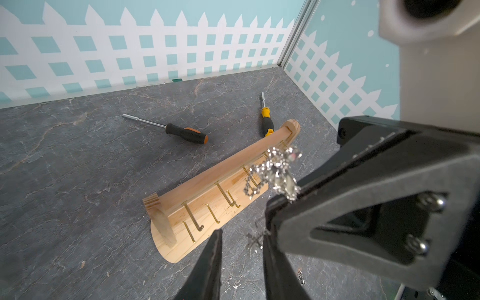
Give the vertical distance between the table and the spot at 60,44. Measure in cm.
8.9 cm.
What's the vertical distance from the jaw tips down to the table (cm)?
25.4 cm.
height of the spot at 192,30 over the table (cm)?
11.1 cm.
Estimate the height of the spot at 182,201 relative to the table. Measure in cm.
18.2 cm.
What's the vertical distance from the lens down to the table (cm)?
35.7 cm.
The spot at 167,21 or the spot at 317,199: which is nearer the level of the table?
The spot at 167,21.
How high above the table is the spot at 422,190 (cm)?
31.9 cm.
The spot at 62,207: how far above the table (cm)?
0.0 cm.
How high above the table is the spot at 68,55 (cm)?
6.6 cm.
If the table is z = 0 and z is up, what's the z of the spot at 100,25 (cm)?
12.2 cm.
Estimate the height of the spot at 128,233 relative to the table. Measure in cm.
0.0 cm.
